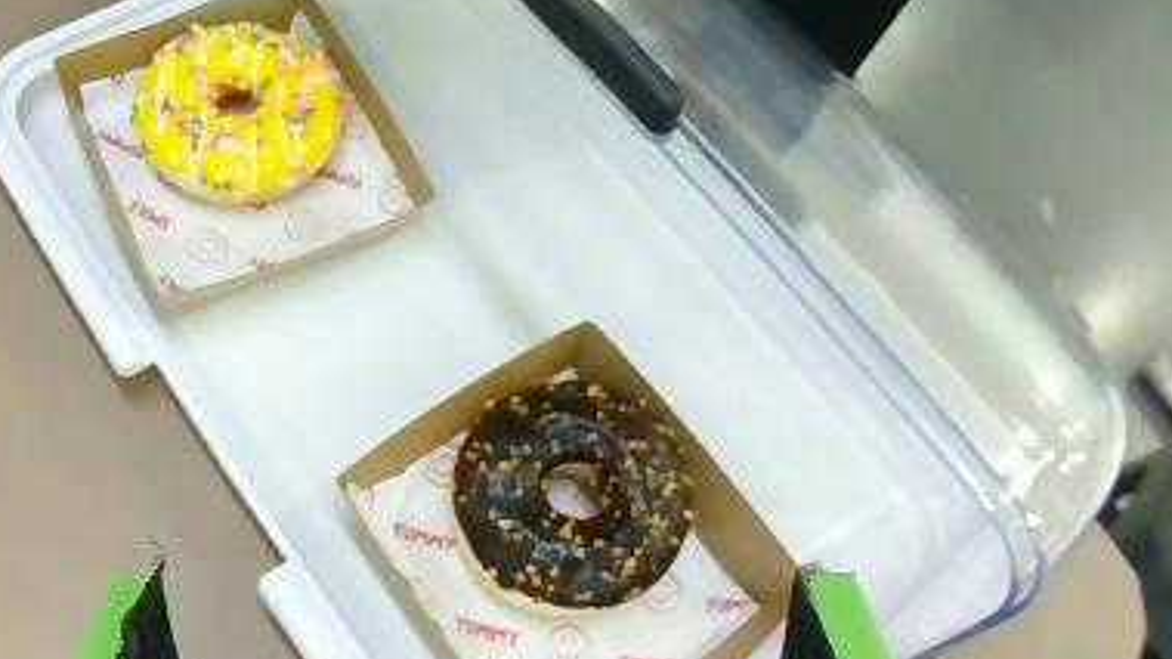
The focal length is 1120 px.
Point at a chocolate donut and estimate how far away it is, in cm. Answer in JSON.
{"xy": [595, 434], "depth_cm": 42.6}
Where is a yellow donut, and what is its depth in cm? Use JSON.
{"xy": [239, 109], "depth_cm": 49.8}
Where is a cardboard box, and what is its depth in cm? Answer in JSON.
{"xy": [734, 527], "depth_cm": 43.0}
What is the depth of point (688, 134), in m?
0.32
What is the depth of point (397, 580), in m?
0.41
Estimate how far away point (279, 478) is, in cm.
43.2
